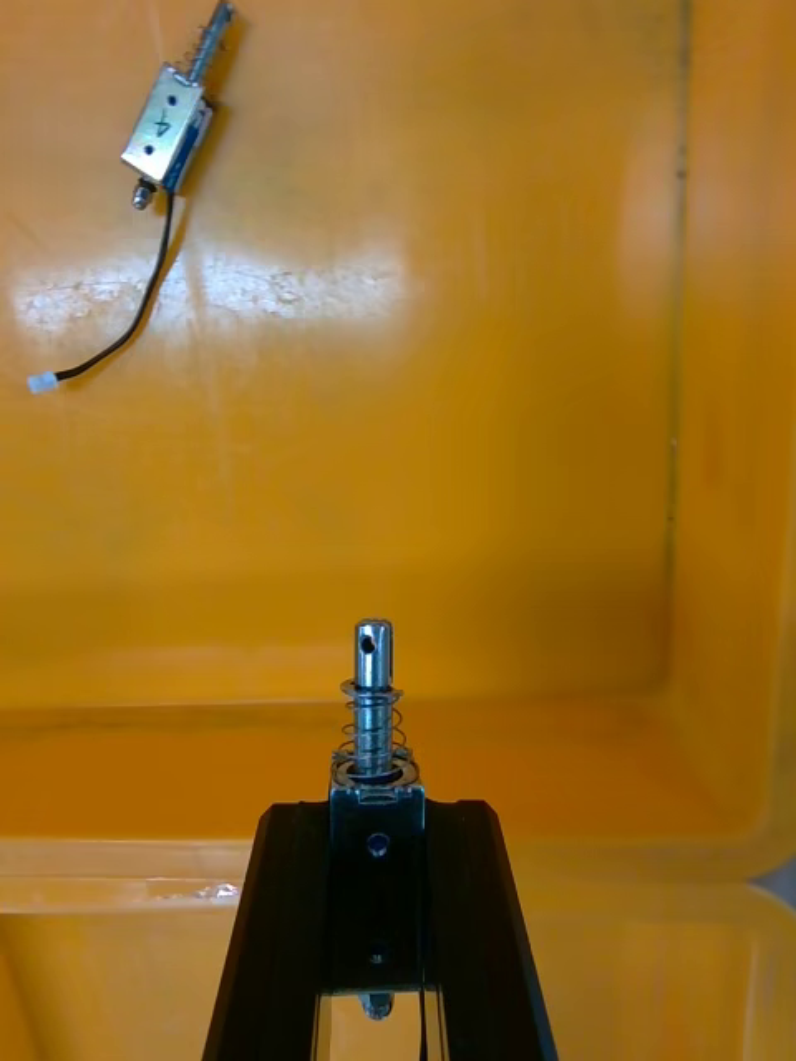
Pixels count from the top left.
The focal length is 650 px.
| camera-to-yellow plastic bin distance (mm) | 209 |
